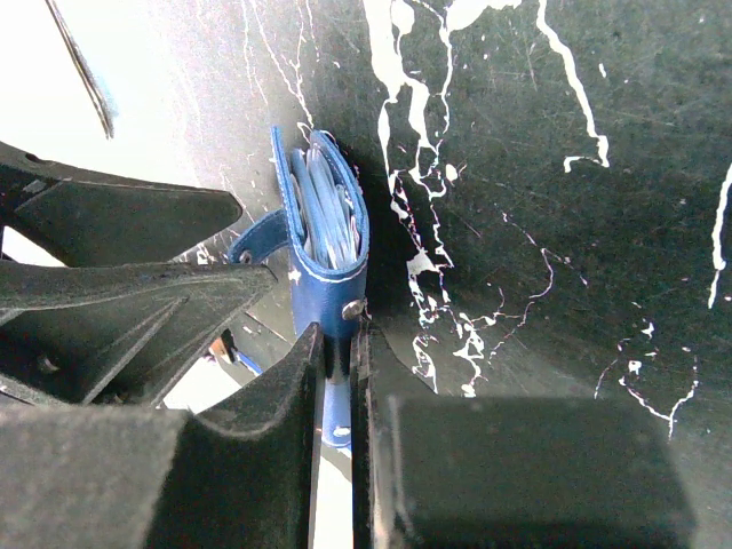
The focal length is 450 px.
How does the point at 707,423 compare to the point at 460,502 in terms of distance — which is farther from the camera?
the point at 707,423

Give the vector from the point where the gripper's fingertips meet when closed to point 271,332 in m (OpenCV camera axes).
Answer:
(-0.058, 0.020, 0.162)

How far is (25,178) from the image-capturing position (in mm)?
167

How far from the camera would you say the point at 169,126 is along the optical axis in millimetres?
256

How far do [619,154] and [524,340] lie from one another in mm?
66

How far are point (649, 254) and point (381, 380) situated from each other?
0.223 feet

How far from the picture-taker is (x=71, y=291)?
0.434 ft

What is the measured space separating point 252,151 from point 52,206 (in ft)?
0.274

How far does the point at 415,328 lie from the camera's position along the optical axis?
18.3 cm

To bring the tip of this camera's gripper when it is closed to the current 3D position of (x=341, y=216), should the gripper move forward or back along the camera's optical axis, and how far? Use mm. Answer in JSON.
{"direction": "back", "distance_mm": 20}

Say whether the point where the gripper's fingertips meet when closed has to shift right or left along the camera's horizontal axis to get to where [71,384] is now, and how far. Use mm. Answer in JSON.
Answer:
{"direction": "left", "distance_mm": 92}

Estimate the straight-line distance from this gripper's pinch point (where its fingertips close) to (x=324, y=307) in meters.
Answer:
0.031

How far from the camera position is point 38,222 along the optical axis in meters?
0.179

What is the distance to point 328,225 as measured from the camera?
0.125 metres

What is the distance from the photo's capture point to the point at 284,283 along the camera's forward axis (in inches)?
9.87

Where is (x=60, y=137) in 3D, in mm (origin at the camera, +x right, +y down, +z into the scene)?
(-327, -150, 475)

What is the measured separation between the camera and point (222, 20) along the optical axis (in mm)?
172

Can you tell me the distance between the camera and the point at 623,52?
8.7 centimetres

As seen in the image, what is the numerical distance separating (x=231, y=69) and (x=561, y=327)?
0.160 m

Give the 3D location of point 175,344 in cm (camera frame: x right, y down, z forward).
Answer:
(-7.4, 2.5, 17.2)

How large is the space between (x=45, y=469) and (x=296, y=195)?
0.365 feet

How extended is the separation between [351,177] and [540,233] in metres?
0.058

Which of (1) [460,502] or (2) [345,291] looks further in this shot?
(2) [345,291]

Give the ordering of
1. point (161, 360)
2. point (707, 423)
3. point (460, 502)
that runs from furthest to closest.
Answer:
1. point (161, 360)
2. point (707, 423)
3. point (460, 502)

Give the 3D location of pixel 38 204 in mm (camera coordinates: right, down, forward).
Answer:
(-129, -29, 174)

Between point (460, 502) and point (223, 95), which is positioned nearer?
point (460, 502)

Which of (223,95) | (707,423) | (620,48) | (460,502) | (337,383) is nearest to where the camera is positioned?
(460,502)
